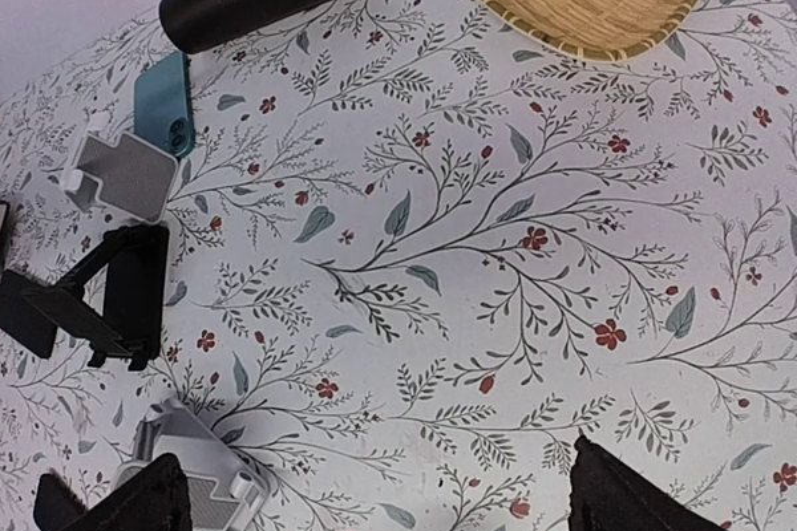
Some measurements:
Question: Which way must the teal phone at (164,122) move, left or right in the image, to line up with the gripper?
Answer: right

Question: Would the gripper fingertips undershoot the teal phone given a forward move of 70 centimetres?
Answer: no

